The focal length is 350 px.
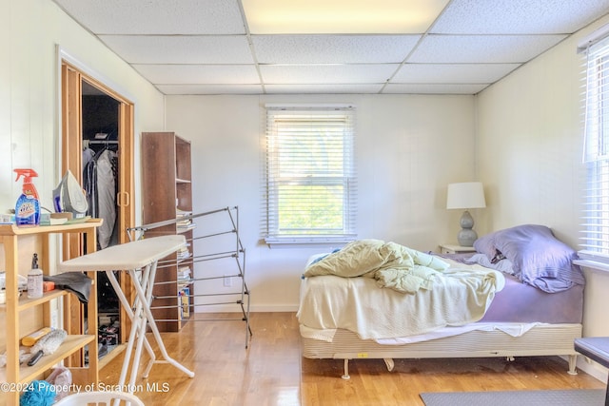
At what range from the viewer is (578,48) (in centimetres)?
236

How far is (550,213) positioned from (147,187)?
11.2 feet

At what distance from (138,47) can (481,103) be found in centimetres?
335

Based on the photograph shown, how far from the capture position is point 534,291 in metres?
2.33

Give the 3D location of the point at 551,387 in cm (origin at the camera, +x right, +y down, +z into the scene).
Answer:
(155, 116, 218)

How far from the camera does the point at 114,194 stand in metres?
3.03

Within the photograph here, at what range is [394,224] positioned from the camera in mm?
3838

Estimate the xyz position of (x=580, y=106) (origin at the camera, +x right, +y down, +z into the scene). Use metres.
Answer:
(1.89, -0.66, 2.39)

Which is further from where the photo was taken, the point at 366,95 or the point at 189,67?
the point at 366,95

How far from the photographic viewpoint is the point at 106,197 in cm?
297

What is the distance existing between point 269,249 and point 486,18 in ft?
9.06

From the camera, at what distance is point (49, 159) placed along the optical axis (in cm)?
200

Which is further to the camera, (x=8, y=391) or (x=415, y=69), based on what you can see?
(x=415, y=69)

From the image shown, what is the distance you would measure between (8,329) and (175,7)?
1854 mm

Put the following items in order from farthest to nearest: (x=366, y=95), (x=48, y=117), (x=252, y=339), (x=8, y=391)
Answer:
1. (x=366, y=95)
2. (x=252, y=339)
3. (x=48, y=117)
4. (x=8, y=391)

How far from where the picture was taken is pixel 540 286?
2314 mm

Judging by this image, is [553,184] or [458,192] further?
[458,192]

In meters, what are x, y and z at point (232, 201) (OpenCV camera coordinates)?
(-0.78, -0.02, 3.77)

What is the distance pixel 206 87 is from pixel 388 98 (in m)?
1.94

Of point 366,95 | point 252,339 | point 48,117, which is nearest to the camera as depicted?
point 48,117

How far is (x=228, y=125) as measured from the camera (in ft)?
12.4

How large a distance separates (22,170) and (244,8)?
1.50 metres

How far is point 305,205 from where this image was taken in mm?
3787
